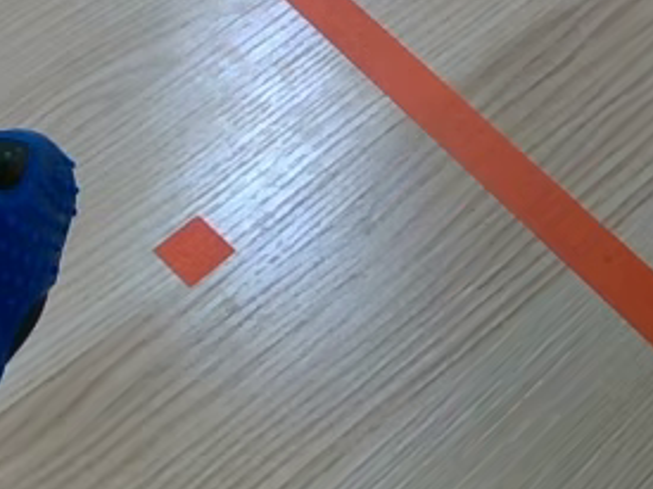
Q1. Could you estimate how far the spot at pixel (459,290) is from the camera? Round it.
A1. 31cm or so.

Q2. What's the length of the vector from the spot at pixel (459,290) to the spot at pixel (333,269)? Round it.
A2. Just about 4cm.

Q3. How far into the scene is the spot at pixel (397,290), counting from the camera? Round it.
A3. About 31cm from the camera.

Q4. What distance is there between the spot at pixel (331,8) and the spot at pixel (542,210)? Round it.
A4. Approximately 12cm.

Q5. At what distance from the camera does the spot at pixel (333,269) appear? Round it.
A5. It's 32cm away.

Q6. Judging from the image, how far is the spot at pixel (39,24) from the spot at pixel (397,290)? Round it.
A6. Roughly 18cm.

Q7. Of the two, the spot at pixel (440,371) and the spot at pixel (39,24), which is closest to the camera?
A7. Should be the spot at pixel (440,371).

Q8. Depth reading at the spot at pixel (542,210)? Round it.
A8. It's about 32cm away.

